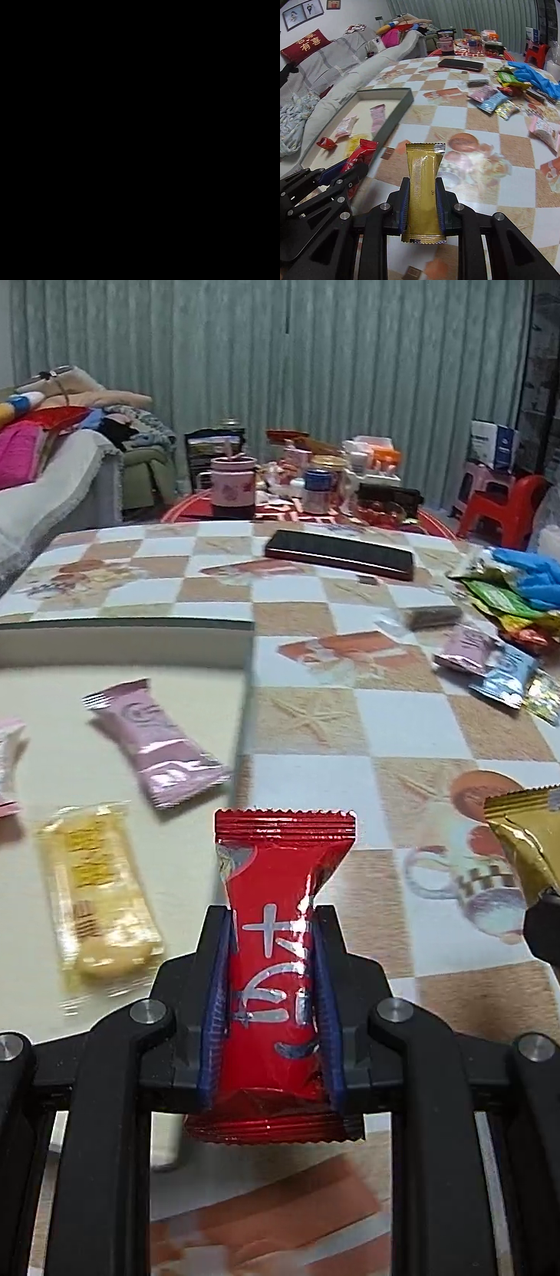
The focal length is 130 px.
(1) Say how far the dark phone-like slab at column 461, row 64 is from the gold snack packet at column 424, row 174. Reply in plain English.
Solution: distance from the dark phone-like slab at column 461, row 64 to the gold snack packet at column 424, row 174 is roughly 43.7 cm
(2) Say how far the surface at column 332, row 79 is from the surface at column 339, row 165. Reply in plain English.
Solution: distance from the surface at column 332, row 79 to the surface at column 339, row 165 is roughly 157.0 cm
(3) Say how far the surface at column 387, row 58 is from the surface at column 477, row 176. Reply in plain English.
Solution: distance from the surface at column 387, row 58 to the surface at column 477, row 176 is roughly 155.4 cm
